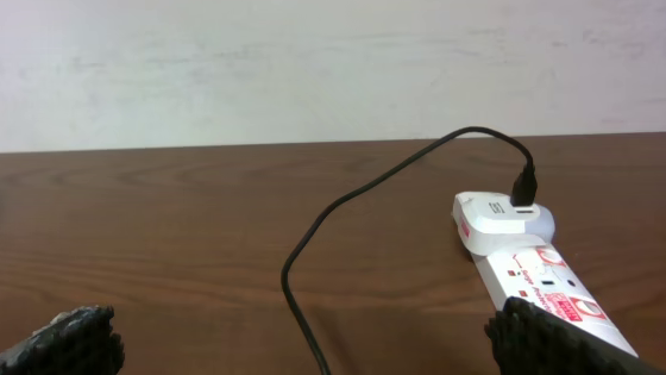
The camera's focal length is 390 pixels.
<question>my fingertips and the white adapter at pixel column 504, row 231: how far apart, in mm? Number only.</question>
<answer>271</answer>
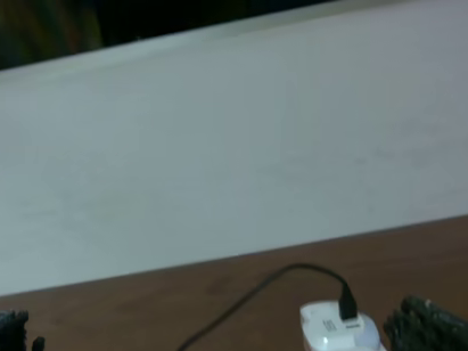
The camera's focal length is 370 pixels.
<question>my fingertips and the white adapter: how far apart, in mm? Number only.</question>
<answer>300</answer>
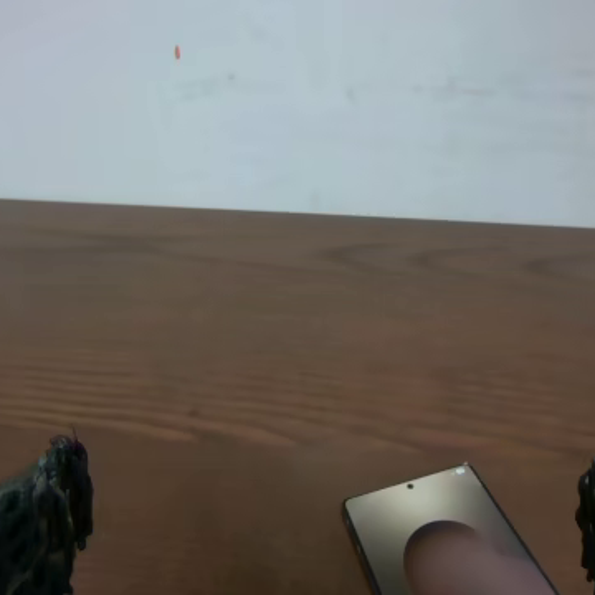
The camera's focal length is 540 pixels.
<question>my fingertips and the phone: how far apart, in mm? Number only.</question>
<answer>188</answer>
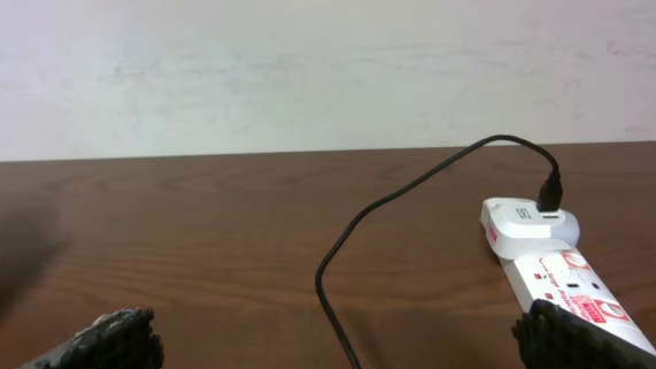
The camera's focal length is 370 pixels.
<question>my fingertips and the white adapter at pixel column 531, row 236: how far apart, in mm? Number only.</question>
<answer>271</answer>
